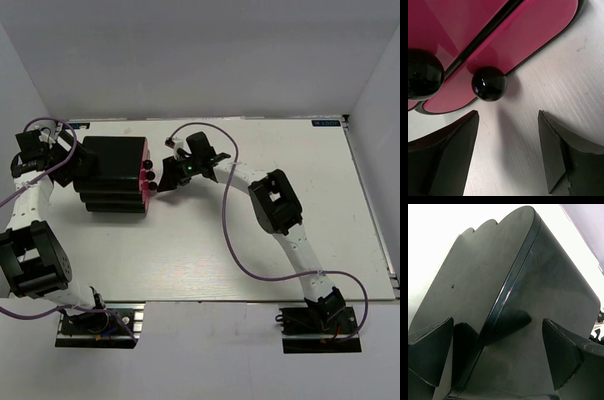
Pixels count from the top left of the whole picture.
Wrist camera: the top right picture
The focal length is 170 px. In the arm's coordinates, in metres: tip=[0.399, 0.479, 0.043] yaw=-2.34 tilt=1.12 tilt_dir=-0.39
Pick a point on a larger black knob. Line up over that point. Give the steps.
Larger black knob: pixel (414, 73)
Where the gripper would land: (520, 114)
Error right in the picture ≈ -0.001 m
Error up in the picture ≈ 0.021 m
Picture right, in the arm's axes = (cos(yaw), sin(yaw)) = (cos(-2.34), sin(-2.34)) = (-0.696, -0.718)
Picture up, in the arm's axes = (-sin(yaw), cos(yaw)) = (0.718, -0.696)
Move = error right * picture right + error up * picture up = -0.001 * (-0.696, -0.718) + 0.021 * (0.718, -0.696) = (0.016, -0.014) m
Goal = tip + move = (0.399, 0.479) + (0.016, -0.014) = (0.415, 0.465) m
Distance to move = sqrt(0.016^2 + (-0.014)^2) = 0.021 m
Lined up to begin with (within 0.02 m)? 0.021 >= 0.02, so no
